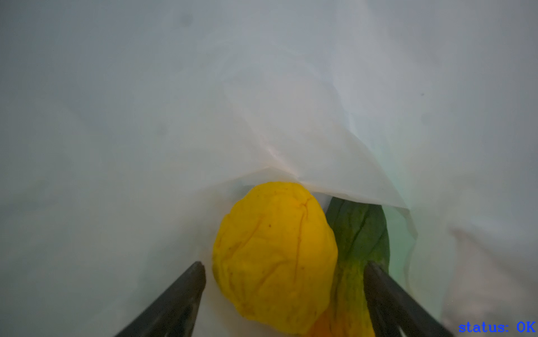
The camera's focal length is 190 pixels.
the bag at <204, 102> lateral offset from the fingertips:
2.9 in left
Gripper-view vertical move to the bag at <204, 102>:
up
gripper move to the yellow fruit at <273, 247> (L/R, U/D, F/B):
0.2 in left; 0.3 in up; 0.3 in forward
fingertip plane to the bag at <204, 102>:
4.8 in
